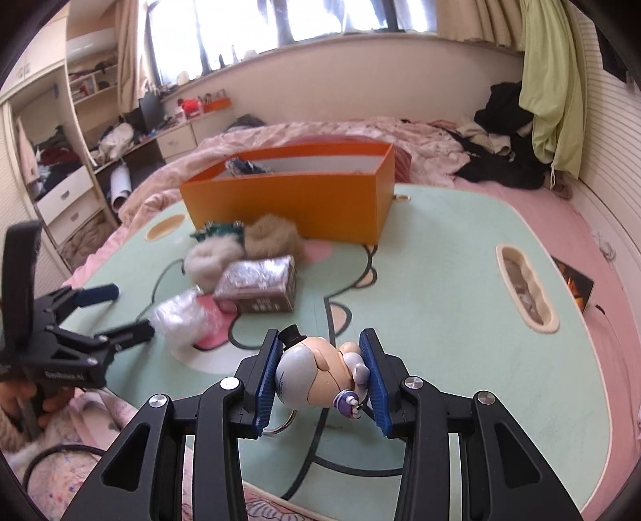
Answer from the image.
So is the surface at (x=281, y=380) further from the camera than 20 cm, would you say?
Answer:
no
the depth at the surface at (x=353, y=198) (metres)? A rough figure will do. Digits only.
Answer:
0.19
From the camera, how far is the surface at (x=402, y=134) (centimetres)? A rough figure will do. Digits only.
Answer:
85
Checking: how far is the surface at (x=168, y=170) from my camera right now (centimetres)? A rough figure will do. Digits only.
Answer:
55
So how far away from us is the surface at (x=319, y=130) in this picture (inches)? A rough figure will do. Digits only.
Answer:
35
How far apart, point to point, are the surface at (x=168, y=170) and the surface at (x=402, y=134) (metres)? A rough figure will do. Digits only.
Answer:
0.86
